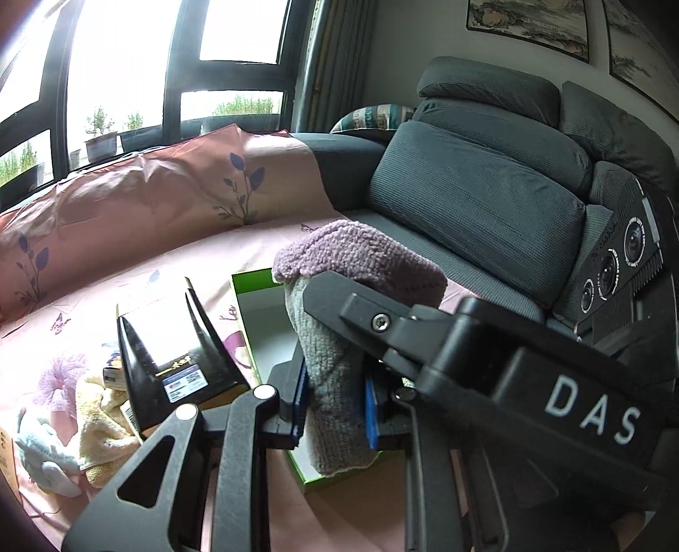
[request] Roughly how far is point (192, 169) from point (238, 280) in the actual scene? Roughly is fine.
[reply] 37 centimetres
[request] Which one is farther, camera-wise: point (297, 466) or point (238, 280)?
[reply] Point (238, 280)
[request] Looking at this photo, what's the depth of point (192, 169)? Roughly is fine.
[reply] 50 centimetres
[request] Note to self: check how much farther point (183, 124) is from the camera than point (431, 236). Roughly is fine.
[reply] 19 centimetres
